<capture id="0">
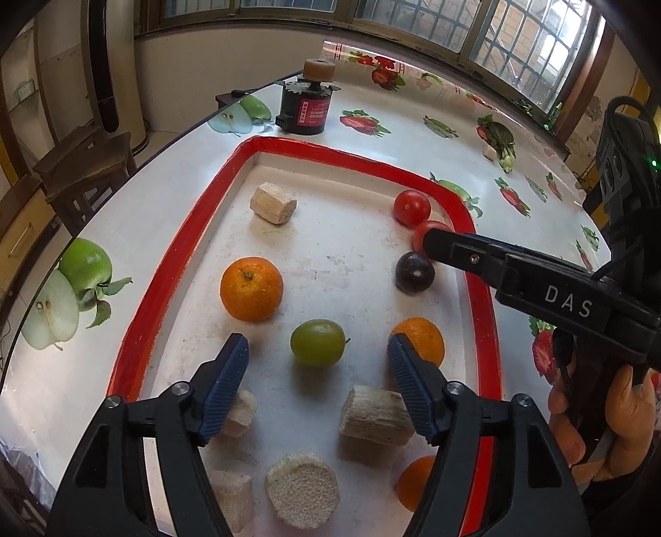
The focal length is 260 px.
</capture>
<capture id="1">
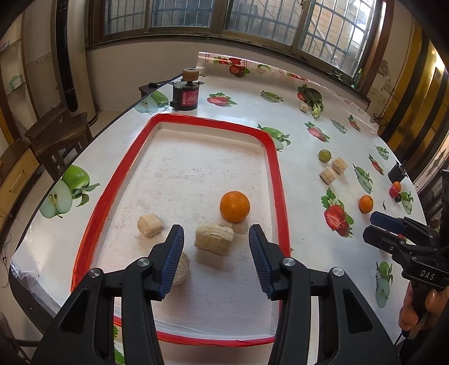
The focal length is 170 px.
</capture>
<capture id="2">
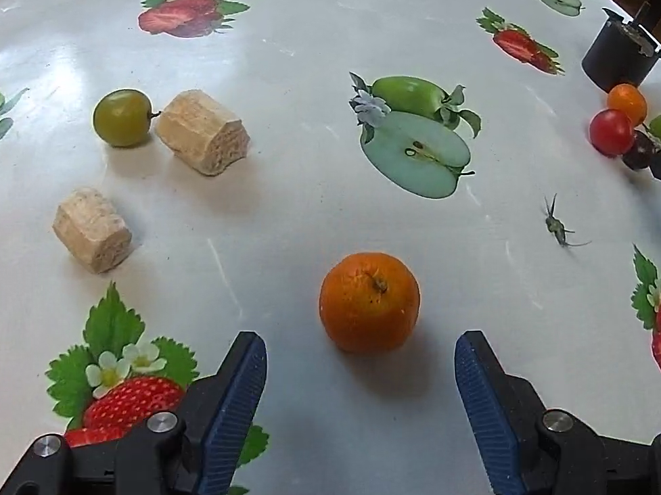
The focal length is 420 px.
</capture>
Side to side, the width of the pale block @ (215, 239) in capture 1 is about 0.036 meters.
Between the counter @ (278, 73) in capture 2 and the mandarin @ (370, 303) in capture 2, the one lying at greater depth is the counter.
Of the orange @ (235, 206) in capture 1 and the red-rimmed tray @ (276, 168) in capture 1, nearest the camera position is the orange.
